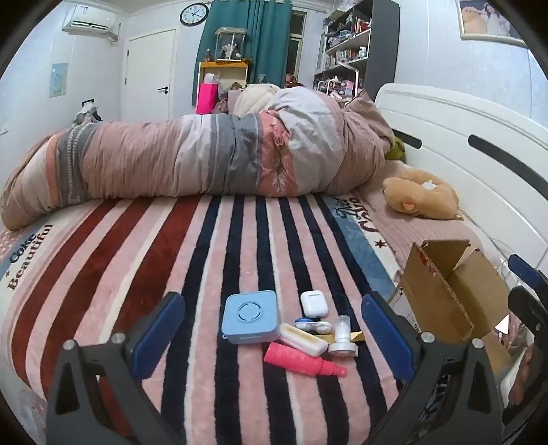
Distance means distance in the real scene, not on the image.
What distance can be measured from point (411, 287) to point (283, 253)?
279mm

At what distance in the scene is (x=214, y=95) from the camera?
2142 mm

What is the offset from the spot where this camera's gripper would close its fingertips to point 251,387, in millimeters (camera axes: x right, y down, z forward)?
(-29, 173, 91)

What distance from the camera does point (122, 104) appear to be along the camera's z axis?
2.175 m

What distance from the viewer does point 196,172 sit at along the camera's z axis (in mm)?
542

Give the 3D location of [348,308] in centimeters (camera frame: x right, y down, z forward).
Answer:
(13.8, 14.3, 35.2)

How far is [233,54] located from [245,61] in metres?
0.193

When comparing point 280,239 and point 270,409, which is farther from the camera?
point 280,239

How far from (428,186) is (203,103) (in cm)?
253.7

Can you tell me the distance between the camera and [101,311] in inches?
9.99

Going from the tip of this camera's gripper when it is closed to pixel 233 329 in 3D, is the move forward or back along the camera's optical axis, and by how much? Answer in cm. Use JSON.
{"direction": "forward", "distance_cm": 13.4}

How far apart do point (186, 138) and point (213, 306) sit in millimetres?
461

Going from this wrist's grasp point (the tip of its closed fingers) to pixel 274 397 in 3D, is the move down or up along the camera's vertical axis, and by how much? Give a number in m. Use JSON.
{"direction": "down", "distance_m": 0.183}

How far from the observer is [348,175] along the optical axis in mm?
652

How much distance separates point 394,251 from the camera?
0.484m

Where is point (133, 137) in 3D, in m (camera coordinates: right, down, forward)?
(-0.405, -0.271, 0.463)

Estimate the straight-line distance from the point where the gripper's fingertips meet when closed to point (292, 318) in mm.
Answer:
228

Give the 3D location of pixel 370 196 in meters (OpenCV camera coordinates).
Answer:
(0.346, -0.124, 0.685)

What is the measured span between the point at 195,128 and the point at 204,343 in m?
0.554

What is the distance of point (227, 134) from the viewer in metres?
0.549

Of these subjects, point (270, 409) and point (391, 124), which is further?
point (391, 124)

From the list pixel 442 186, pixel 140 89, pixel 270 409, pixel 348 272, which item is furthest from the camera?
pixel 140 89

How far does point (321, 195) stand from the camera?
74.5 cm

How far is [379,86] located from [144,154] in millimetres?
1582

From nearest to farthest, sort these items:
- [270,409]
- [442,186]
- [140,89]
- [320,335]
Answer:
[270,409] < [320,335] < [442,186] < [140,89]

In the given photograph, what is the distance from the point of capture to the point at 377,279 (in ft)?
1.370

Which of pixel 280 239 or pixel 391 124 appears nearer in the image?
pixel 280 239
